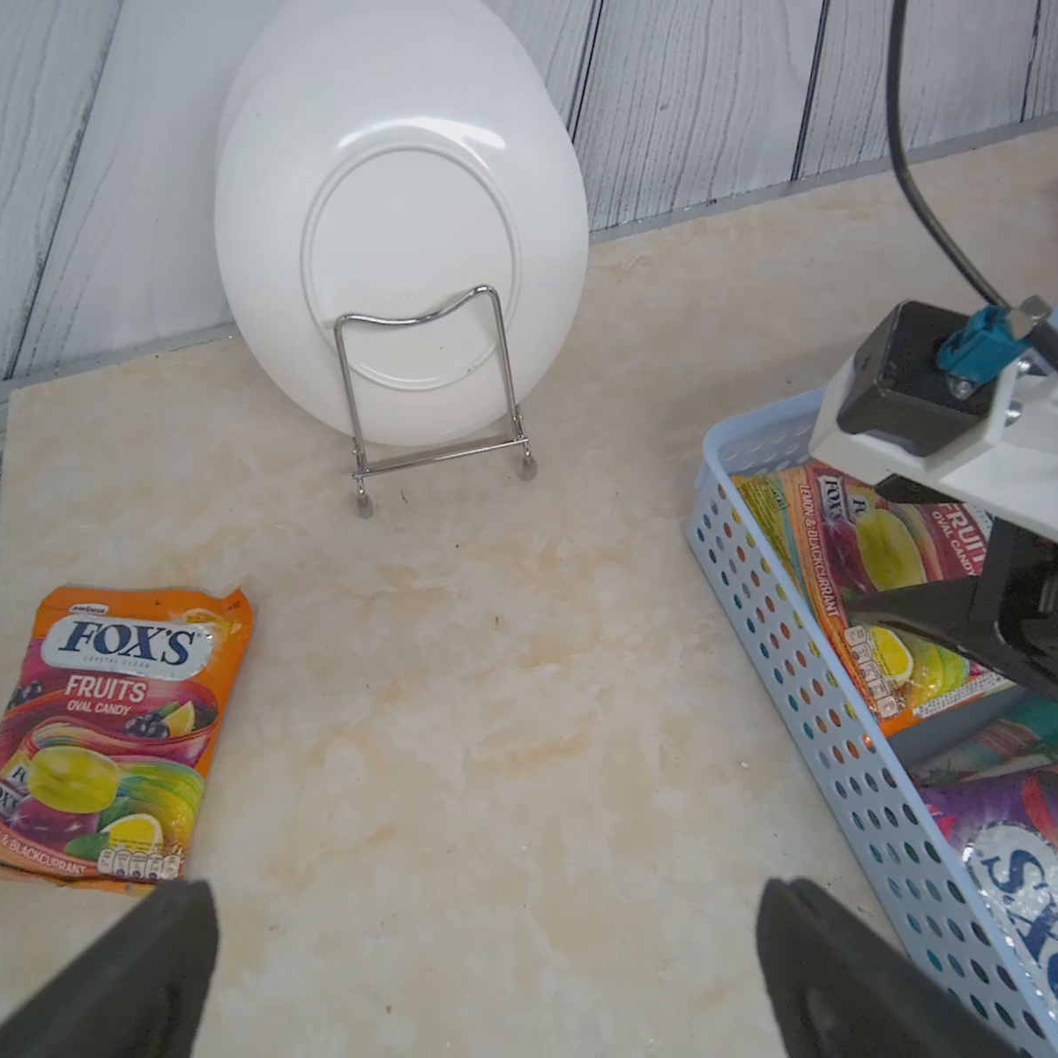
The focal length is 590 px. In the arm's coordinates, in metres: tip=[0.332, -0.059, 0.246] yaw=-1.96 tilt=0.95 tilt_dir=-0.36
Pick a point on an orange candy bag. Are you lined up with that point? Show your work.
Orange candy bag: at (91, 787)
Where the gripper would land if lowered vertically: (487, 893)
Gap right in the picture ≈ -0.206 m
Gap up in the picture ≈ 0.045 m
Picture right, in the arm's axes = (cos(yaw), sin(yaw)) = (cos(-1.96), sin(-1.96)) = (-0.379, -0.925)
Picture up, in the arm's axes = (-sin(yaw), cos(yaw)) = (0.925, -0.379)
Move = gap right * picture right + gap up * picture up = -0.206 * (-0.379, -0.925) + 0.045 * (0.925, -0.379) = (0.120, 0.173) m
New position = tip + move = (0.332, -0.059) + (0.120, 0.173) = (0.452, 0.114) m
Length of the move = sqrt(0.120^2 + 0.173^2) = 0.211 m
Lined up (within 0.02 m)? 0.211 >= 0.02, so no
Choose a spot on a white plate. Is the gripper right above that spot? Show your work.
White plate: at (397, 160)
Where the gripper would land if lowered vertically: (487, 893)
Gap right in the picture ≈ -0.034 m
Gap up in the picture ≈ 0.281 m
Picture right, in the arm's axes = (cos(yaw), sin(yaw)) = (cos(-1.96), sin(-1.96)) = (-0.379, -0.925)
Picture up, in the arm's axes = (-sin(yaw), cos(yaw)) = (0.925, -0.379)
Move = gap right * picture right + gap up * picture up = -0.034 * (-0.379, -0.925) + 0.281 * (0.925, -0.379) = (0.273, -0.075) m
New position = tip + move = (0.332, -0.059) + (0.273, -0.075) = (0.605, -0.134) m
Length of the move = sqrt(0.273^2 + (-0.075)^2) = 0.283 m
Lined up (within 0.02 m)? 0.283 >= 0.02, so no
